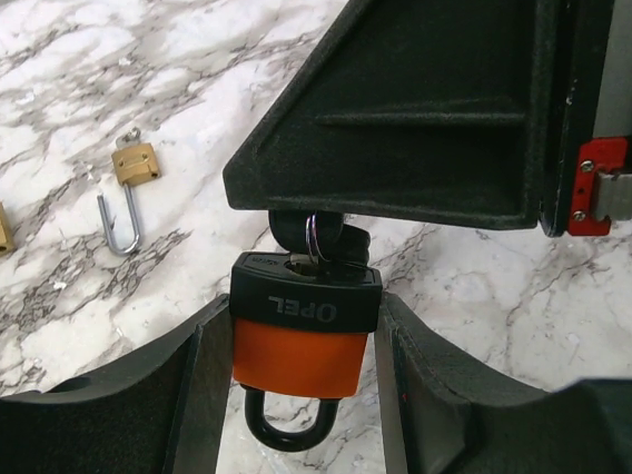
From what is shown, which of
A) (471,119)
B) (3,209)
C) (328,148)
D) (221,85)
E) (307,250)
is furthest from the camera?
(221,85)

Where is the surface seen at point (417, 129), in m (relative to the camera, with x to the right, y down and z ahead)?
(0.024, -0.025, 0.102)

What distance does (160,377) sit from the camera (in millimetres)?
78

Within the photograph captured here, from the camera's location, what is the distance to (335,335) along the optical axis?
0.13m

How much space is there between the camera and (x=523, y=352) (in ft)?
0.84

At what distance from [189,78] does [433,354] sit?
1.142 ft

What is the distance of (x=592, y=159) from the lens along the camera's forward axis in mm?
77

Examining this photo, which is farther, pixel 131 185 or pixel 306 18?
pixel 306 18

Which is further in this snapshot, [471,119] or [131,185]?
[131,185]

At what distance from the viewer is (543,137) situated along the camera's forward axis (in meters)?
0.08

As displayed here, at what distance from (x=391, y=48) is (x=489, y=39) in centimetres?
2.0

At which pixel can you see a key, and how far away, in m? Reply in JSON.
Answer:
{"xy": [321, 243], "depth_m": 0.130}

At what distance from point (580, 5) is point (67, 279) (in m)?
0.32

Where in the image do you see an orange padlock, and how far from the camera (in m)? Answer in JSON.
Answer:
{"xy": [298, 358], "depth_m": 0.133}

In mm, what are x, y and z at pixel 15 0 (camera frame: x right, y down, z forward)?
(-290, -228, 431)

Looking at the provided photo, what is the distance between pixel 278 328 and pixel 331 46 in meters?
0.08

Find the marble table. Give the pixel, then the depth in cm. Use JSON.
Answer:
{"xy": [545, 299], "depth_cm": 27.0}

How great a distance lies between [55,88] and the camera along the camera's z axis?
375 millimetres

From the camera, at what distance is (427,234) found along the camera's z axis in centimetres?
29.5

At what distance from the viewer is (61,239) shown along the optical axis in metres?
0.31
